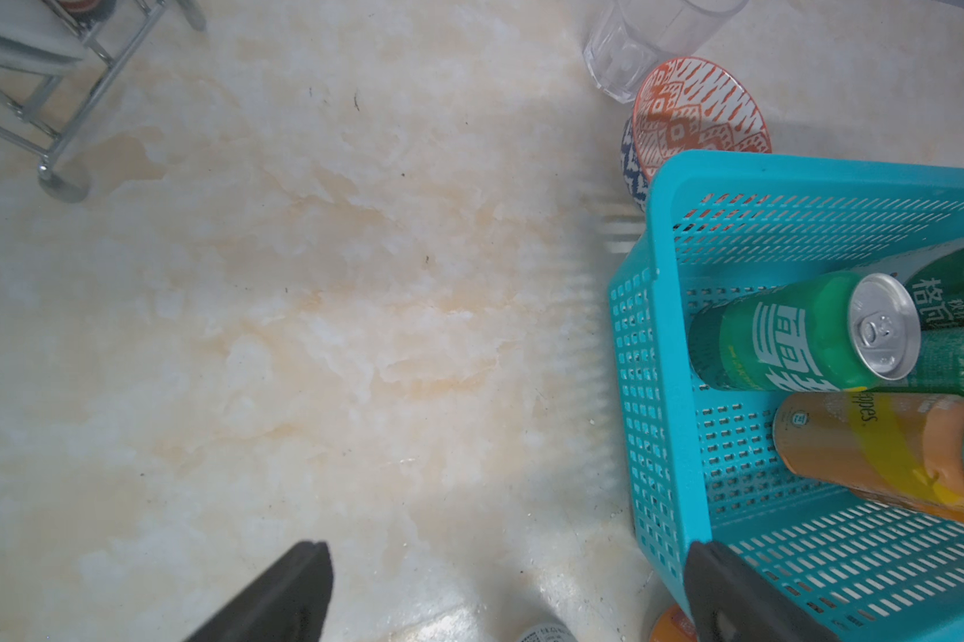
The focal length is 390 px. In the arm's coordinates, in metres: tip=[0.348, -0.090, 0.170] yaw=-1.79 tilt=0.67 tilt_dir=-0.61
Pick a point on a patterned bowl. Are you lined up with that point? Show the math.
Patterned bowl: pixel (696, 110)
Where the gripper would land, going straight down: (422, 452)
Error right in the image ≈ 0.186 m
Error up in the image ≈ 0.226 m
Image right, in the arm's axes = (cos(yaw), sin(yaw)) = (cos(-1.79), sin(-1.79)) = (-0.217, -0.976)
Image up, in the arm's axes = (-sin(yaw), cos(yaw)) = (0.976, -0.217)
Move = error right × image right + error up × image up = 0.186 × (-0.217, -0.976) + 0.226 × (0.976, -0.217) = (0.180, -0.231) m
Goal = tip + move = (0.348, -0.090) + (0.180, -0.231) = (0.528, -0.321) m
Length of the move = √(0.180² + (-0.231)²) = 0.293 m
Lined up (within 0.02 m)? 0.293 ≥ 0.02, so no
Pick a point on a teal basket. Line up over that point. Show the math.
Teal basket: pixel (907, 580)
Where the gripper would land, going straight down: (422, 452)
Error right in the image ≈ 0.304 m
Error up in the image ≈ -0.078 m
Image right, in the arm's axes = (cos(yaw), sin(yaw)) = (cos(-1.79), sin(-1.79)) = (-0.217, -0.976)
Image up, in the arm's axes = (-sin(yaw), cos(yaw)) = (0.976, -0.217)
Move = error right × image right + error up × image up = 0.304 × (-0.217, -0.976) + (-0.078) × (0.976, -0.217) = (-0.142, -0.280) m
Goal = tip + move = (0.348, -0.090) + (-0.142, -0.280) = (0.206, -0.370) m
Length of the move = √((-0.142)² + (-0.280)²) = 0.314 m
Lined up to begin with (within 0.02 m)? 0.314 ≥ 0.02, so no
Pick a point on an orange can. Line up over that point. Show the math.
Orange can: pixel (926, 450)
Where the gripper would land, going straight down: (422, 452)
Error right in the image ≈ 0.275 m
Error up in the image ≈ 0.004 m
Image right, in the arm's axes = (cos(yaw), sin(yaw)) = (cos(-1.79), sin(-1.79)) = (-0.217, -0.976)
Image up, in the arm's axes = (-sin(yaw), cos(yaw)) = (0.976, -0.217)
Move = error right × image right + error up × image up = 0.275 × (-0.217, -0.976) + 0.004 × (0.976, -0.217) = (-0.056, -0.269) m
Goal = tip + move = (0.348, -0.090) + (-0.056, -0.269) = (0.292, -0.359) m
Length of the move = √((-0.056)² + (-0.269)²) = 0.275 m
Lined up to begin with (within 0.02 m)? 0.275 ≥ 0.02, so no
